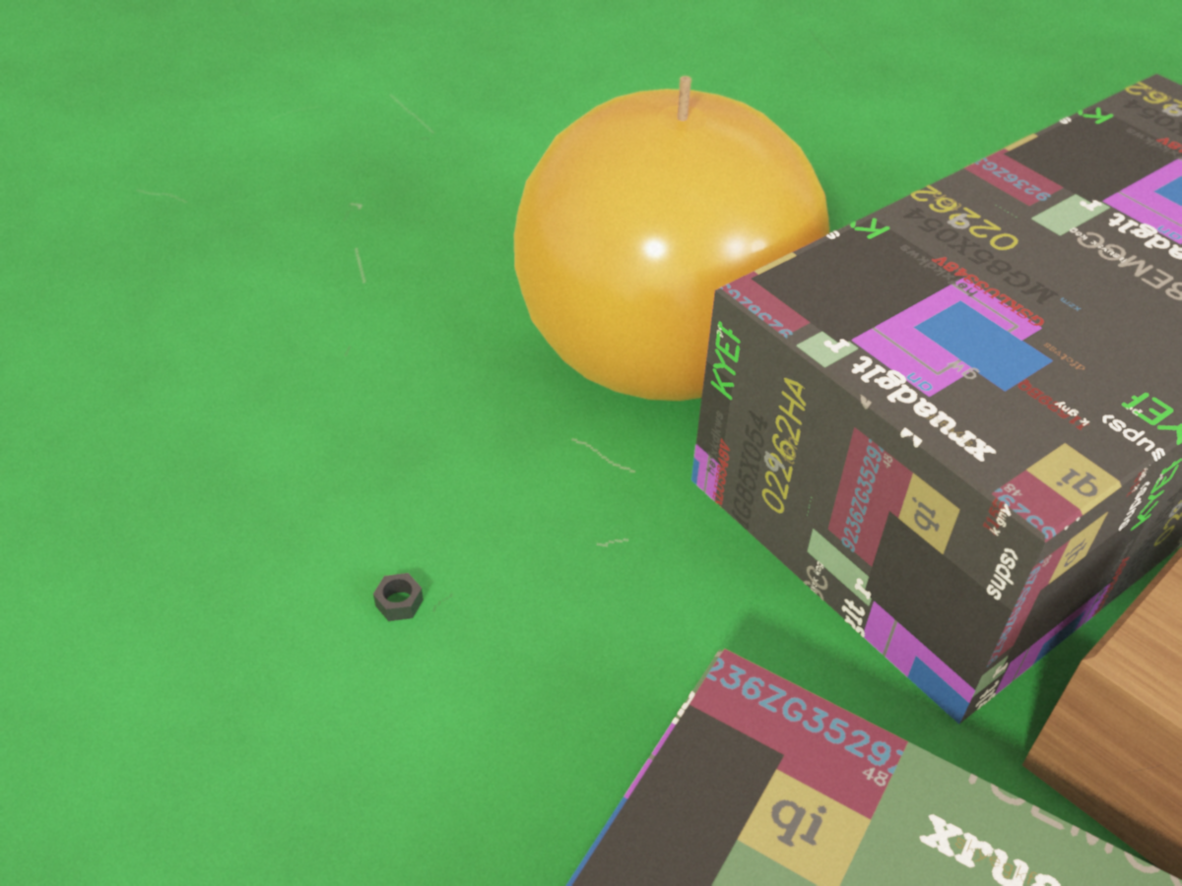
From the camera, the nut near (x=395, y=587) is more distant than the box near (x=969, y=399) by 40 mm.
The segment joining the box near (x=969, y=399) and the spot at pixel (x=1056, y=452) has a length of 19 mm.
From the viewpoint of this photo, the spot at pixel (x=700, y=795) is 210 mm away.
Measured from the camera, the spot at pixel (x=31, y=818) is 232 mm away.
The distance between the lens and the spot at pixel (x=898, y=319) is 247 mm.
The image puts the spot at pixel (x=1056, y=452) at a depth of 221 mm.
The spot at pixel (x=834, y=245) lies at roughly 265 mm from the camera.
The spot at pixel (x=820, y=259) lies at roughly 262 mm from the camera.
